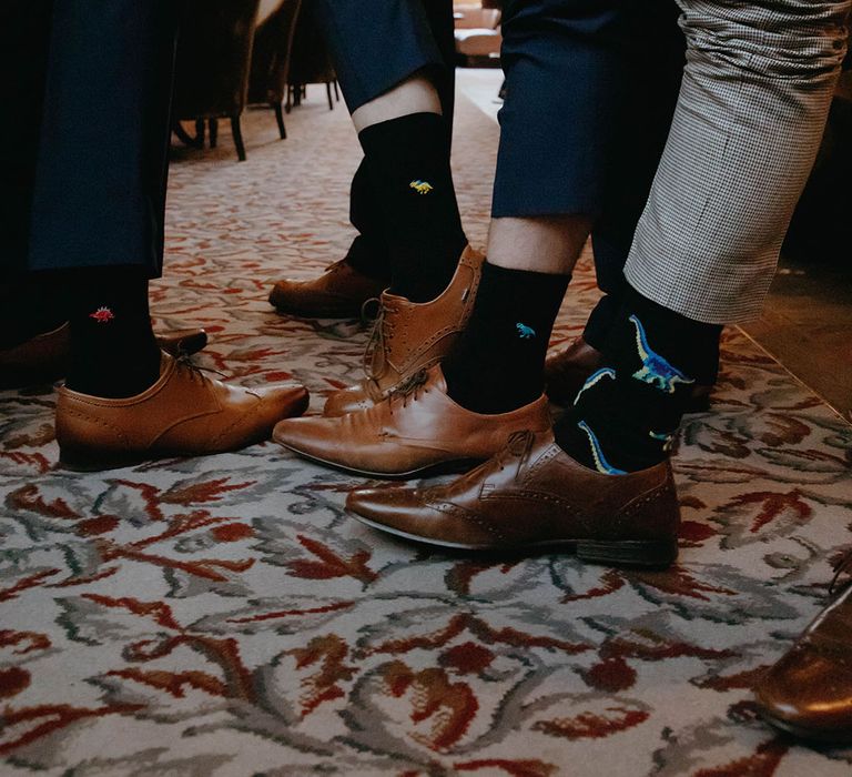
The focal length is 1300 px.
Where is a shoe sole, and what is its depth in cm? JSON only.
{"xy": [577, 546], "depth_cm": 115.6}
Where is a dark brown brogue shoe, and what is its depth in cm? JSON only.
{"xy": [536, 507], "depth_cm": 114.1}
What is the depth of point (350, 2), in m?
1.316
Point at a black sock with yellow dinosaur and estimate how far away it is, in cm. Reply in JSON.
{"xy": [416, 202], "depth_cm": 134.6}
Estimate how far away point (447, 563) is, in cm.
115.7
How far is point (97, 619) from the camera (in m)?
1.067
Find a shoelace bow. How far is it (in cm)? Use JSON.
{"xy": [377, 342], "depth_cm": 141.7}
